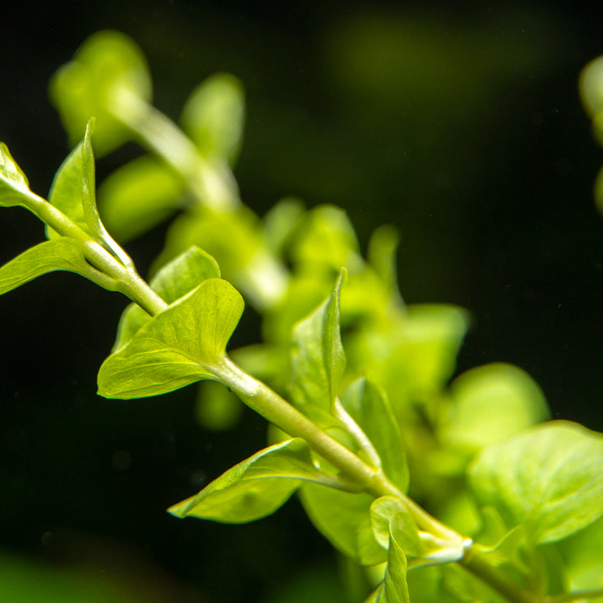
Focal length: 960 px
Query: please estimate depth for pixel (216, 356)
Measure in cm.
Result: About 8.7 centimetres.
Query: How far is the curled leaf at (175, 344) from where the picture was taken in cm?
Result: About 8.3 centimetres.
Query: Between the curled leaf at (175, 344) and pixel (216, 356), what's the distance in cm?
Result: About 0.5 centimetres.
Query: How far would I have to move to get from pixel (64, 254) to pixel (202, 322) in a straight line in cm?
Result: About 1.4 centimetres.
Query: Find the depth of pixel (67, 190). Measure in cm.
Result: About 9.3 centimetres.
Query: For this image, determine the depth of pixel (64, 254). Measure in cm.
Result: About 8.5 centimetres.
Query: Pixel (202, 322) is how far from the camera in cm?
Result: About 8.2 centimetres.
